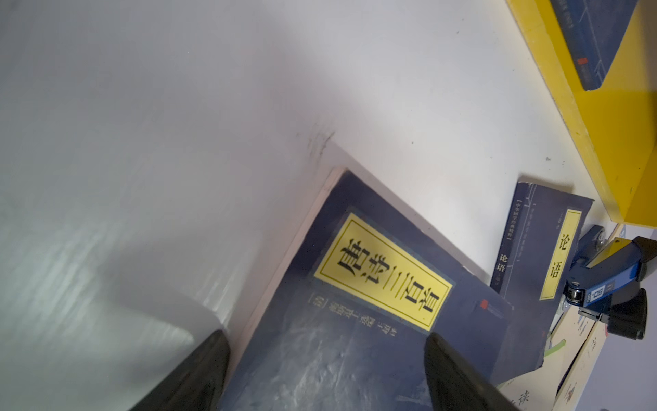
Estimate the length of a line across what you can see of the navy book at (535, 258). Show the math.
Real size: about 16.1 cm
Edge pixels: (507, 357), (555, 189)
Size in the image = sqrt((555 - 507)^2 + (357 - 189)^2) = 175 px
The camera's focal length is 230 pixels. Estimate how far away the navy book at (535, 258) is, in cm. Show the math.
Distance = focal length * real size / size in the image = 230 * 16.1 / 175 = 21.2 cm
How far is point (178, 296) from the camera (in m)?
0.086
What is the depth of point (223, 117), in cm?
8.1
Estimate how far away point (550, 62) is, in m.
0.165
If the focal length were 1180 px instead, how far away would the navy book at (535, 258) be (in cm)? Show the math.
Distance = focal length * real size / size in the image = 1180 * 16.1 / 175 = 108.6 cm
